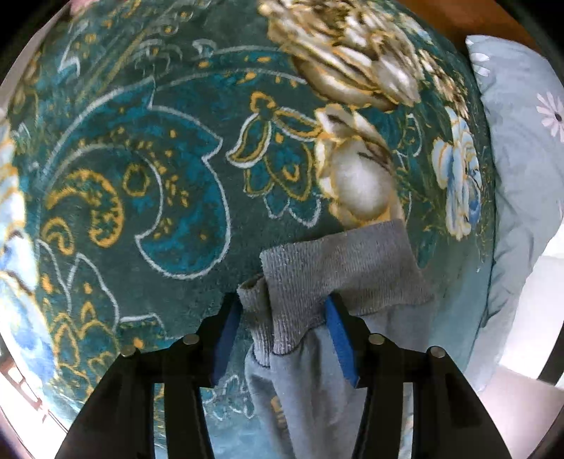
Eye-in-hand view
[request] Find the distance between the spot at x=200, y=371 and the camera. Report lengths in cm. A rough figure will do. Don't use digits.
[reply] Six centimetres
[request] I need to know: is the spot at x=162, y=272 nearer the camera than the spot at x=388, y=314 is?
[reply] Yes
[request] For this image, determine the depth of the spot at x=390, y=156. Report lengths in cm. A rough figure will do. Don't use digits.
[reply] Sixteen centimetres
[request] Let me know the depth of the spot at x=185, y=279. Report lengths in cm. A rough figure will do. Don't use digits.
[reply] Eleven centimetres
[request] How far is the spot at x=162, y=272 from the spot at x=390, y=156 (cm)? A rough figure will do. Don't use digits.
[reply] Nineteen centimetres
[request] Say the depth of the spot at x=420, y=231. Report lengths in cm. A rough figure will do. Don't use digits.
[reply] Eighteen centimetres
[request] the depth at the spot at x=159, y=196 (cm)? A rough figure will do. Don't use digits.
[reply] Ten centimetres
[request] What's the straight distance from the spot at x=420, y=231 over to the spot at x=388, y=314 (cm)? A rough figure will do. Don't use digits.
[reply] Ten centimetres
